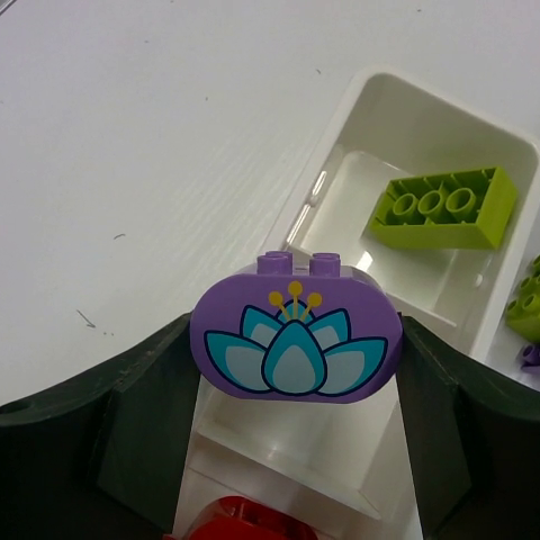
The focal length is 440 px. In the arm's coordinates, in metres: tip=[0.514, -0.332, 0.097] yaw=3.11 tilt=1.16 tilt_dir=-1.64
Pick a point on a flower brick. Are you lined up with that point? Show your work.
Flower brick: at (296, 338)
Where the gripper would land if it went straight down: (298, 325)
Gap right in the picture ≈ -0.001 m
Gap up in the picture ≈ -0.008 m
Picture right, in the arm's axes = (cos(yaw), sin(yaw)) = (cos(3.11), sin(3.11)) = (-1.000, 0.032)
Picture up, in the arm's axes = (-sin(yaw), cos(yaw)) = (-0.032, -1.000)
Move = gap right × picture right + gap up × picture up = -0.001 × (-1.000, 0.032) + (-0.008) × (-0.032, -1.000) = (0.001, 0.008) m
Goal = tip + move = (0.514, -0.332) + (0.001, 0.008) = (0.515, -0.324) m
Distance to move = √(0.001² + 0.008²) = 0.008 m
Lined up (within 0.02 m)? 0.008 < 0.02, so yes
